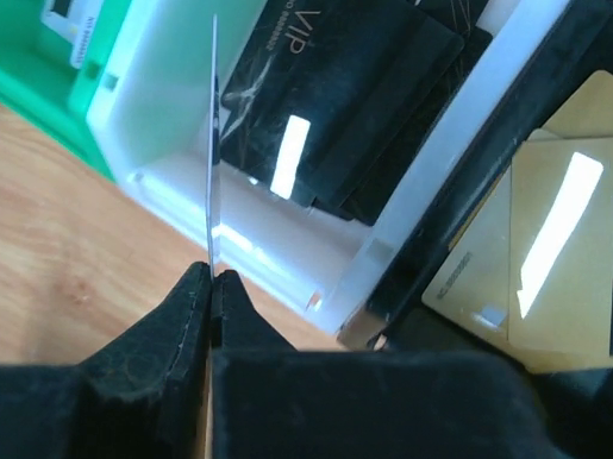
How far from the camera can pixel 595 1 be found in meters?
0.135

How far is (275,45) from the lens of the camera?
224 mm

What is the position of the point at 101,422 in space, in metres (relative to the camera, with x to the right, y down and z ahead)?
(-0.017, 0.016, 0.041)

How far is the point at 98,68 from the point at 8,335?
232mm

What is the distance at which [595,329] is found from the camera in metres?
0.217

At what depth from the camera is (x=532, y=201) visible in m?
0.214

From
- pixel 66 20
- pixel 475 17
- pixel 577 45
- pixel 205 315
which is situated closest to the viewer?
pixel 205 315

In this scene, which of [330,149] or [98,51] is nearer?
[98,51]

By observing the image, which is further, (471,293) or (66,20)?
(66,20)

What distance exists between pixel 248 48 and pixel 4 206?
0.192 metres

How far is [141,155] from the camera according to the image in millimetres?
212

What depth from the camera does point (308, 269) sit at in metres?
0.211

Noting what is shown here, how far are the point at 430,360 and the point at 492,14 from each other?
20.5 centimetres

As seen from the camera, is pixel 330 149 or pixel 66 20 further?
pixel 66 20

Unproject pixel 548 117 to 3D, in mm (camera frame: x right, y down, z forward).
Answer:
(91, -43, 209)

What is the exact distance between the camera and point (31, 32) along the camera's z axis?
0.260 metres

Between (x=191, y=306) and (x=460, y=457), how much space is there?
83 millimetres

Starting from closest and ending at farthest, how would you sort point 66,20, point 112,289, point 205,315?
point 205,315
point 66,20
point 112,289

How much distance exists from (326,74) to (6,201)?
0.218m

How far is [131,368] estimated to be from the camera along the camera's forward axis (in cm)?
7.4

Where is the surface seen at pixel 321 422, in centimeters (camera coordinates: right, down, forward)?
(0.1, 1.2, 3.2)

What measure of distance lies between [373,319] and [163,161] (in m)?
0.120

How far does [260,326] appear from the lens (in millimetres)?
99
